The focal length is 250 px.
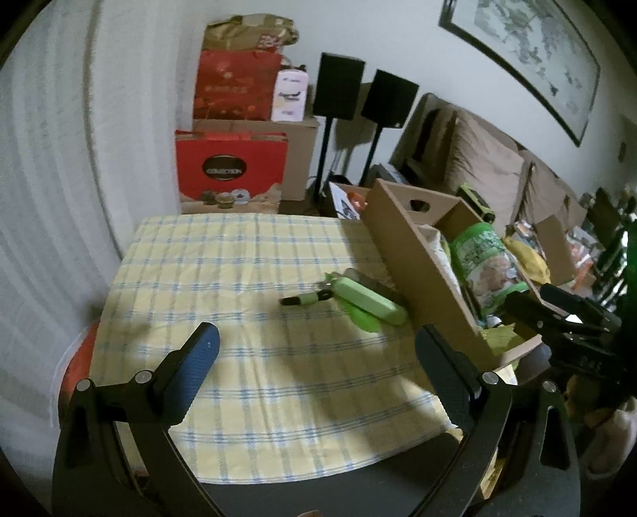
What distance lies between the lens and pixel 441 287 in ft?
0.86

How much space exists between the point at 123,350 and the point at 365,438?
0.28m

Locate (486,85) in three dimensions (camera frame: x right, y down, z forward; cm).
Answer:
(88.3, -89.2, 80.5)

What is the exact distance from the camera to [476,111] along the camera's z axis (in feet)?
3.01

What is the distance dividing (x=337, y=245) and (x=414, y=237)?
13.4 cm

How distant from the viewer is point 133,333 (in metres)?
0.22

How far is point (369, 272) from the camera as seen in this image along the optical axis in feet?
1.23

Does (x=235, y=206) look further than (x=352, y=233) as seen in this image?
Yes

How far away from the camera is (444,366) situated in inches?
3.05

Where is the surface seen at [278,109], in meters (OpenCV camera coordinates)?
(-0.108, -0.423, 0.612)

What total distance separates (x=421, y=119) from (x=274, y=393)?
1.19 meters

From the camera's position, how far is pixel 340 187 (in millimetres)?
815

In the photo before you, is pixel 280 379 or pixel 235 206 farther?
pixel 235 206

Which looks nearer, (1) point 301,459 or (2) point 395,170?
(1) point 301,459

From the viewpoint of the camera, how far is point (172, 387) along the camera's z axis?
6.3 cm

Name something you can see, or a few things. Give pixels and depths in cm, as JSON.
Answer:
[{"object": "checked tablecloth", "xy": [223, 278], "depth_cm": 31.0}]

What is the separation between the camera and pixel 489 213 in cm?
55.5

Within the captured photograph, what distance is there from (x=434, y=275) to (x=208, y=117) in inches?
25.78
